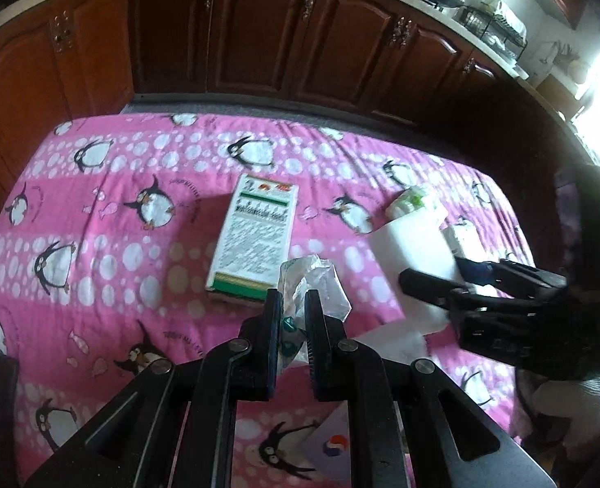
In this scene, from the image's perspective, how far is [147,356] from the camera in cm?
14.5

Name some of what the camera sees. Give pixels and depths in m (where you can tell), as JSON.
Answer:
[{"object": "window", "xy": [598, 106]}, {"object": "green-and-white box", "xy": [253, 236], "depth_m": 0.181}, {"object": "crumpled clear plastic wrapper", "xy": [315, 280]}, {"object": "pink penguin cloth", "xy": [90, 232], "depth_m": 0.168}]

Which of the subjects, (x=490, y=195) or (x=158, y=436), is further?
(x=490, y=195)

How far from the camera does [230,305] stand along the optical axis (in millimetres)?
181

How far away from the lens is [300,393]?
0.530 feet

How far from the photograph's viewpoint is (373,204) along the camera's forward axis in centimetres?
26.6

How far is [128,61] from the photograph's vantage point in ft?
2.310

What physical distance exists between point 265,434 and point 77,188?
0.284 meters

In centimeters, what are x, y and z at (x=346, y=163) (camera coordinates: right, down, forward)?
(5.5, -9.5, 28.6)

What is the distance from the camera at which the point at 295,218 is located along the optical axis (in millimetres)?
231

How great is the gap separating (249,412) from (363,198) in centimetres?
23.1

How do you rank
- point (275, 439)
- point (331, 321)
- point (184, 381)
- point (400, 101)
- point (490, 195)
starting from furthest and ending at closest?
point (400, 101) > point (490, 195) > point (275, 439) > point (331, 321) > point (184, 381)

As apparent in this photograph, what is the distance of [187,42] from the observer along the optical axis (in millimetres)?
739

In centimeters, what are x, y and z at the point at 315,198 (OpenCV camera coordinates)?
(1.6, -4.5, 24.8)

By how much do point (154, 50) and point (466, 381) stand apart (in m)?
1.394

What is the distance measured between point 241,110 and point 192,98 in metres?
0.260

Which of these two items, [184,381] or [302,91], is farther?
[302,91]

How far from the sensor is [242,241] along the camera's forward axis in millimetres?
177
